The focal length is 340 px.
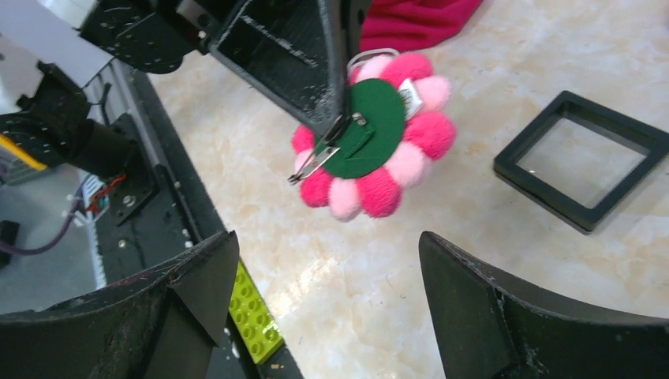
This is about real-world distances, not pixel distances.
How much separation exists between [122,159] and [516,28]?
0.466 metres

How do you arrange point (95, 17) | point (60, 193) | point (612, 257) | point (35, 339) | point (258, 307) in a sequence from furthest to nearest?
point (60, 193)
point (258, 307)
point (95, 17)
point (612, 257)
point (35, 339)

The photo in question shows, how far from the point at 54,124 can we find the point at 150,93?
0.196m

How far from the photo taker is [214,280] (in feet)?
0.389

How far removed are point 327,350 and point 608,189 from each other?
0.213 meters

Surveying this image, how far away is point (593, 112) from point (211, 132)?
0.374 metres

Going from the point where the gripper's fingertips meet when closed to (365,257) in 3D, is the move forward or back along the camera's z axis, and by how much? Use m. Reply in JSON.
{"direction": "forward", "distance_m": 0.114}

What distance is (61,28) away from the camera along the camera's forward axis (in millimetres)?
581

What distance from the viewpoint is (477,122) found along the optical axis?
0.267 m

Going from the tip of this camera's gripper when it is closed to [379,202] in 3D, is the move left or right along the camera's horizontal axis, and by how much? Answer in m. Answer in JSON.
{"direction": "right", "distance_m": 0.019}

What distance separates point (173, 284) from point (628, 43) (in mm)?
320

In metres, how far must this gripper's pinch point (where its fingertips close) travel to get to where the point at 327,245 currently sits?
0.134

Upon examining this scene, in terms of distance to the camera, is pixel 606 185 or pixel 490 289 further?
pixel 606 185

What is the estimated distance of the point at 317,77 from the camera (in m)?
0.142

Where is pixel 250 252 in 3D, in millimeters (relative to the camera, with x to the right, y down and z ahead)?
(-78, 56, 314)

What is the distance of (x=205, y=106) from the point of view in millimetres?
445

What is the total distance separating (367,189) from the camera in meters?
0.122

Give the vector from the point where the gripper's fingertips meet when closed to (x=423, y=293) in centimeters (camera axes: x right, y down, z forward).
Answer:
(6.4, 4.9, 8.4)

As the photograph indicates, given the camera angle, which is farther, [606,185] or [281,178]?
[281,178]

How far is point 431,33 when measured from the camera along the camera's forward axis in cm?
30.9

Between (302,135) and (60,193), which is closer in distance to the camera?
(302,135)

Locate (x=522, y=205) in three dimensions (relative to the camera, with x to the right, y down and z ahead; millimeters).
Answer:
(126, 9, 228)

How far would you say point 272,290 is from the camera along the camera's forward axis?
0.287m

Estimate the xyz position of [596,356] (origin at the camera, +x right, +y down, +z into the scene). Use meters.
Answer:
(0.039, 0.025, 0.051)

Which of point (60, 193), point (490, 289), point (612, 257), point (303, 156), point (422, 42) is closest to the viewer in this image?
point (490, 289)

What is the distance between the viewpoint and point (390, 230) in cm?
26.3

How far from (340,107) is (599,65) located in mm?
226
